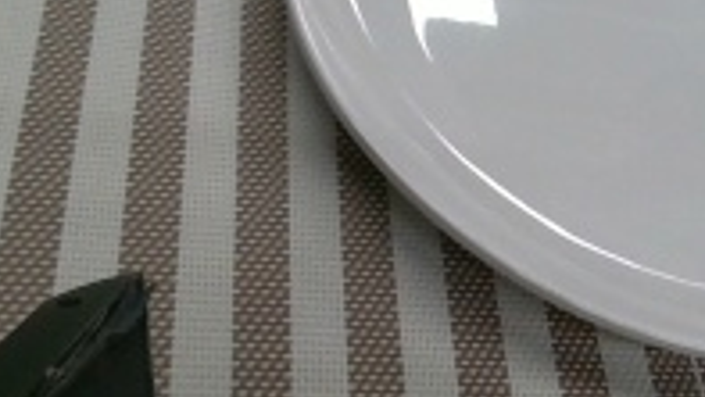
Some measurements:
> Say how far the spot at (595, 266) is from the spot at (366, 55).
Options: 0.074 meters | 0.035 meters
0.074 meters
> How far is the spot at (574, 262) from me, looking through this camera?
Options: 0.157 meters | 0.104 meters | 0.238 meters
0.157 meters
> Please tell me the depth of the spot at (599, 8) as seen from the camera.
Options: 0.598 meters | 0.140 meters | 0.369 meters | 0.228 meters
0.228 meters
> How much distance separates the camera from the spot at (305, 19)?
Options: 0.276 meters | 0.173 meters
0.173 meters
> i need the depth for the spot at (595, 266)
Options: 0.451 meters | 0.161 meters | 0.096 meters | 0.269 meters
0.161 meters
